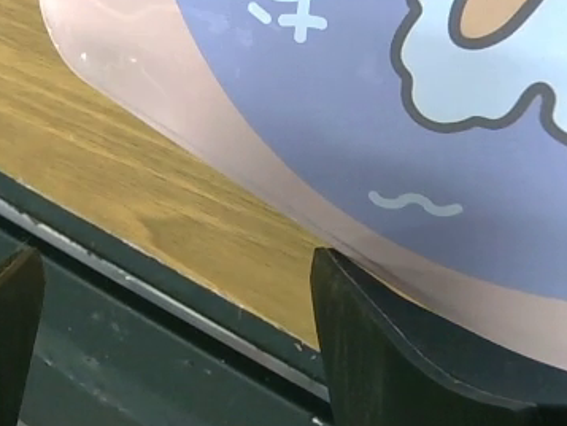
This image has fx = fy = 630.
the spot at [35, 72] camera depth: 22.5 centimeters.
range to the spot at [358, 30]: 11.6 centimeters.
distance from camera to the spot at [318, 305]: 14.4 centimeters.
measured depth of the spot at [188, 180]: 22.2 centimeters.
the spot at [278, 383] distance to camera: 25.6 centimeters.
